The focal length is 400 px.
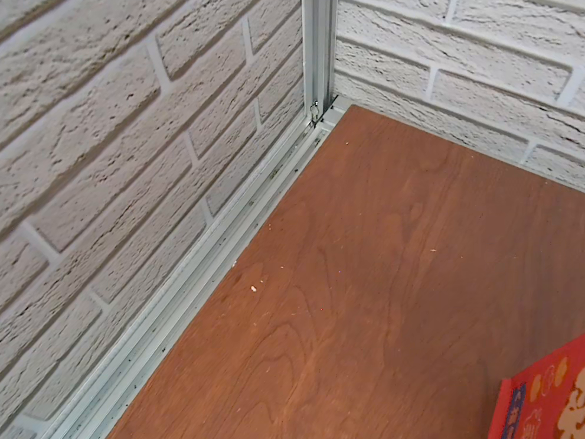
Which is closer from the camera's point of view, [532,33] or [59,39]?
[59,39]

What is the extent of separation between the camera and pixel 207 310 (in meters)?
0.41

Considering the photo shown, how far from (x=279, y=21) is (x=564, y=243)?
1.311 ft

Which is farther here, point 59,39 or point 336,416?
point 336,416

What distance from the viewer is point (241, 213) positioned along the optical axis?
1.731 ft

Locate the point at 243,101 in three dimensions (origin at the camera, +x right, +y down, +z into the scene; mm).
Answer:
(-56, -126, 477)

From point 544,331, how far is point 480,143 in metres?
0.25

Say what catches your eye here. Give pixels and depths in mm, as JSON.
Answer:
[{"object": "metal rail", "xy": [142, 337], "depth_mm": 423}]

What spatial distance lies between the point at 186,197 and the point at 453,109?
0.36 meters

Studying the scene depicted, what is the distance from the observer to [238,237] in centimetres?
47.9

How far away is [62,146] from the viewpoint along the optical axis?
0.30 m

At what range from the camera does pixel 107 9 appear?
287mm

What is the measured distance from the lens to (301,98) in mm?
607

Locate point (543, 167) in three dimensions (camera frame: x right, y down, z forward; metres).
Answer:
(0.326, -0.061, 0.506)

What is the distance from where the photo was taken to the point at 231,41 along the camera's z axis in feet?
1.36

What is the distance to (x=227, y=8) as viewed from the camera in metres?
0.39

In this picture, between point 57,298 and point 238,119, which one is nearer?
point 57,298

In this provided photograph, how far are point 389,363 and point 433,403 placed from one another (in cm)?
5.1
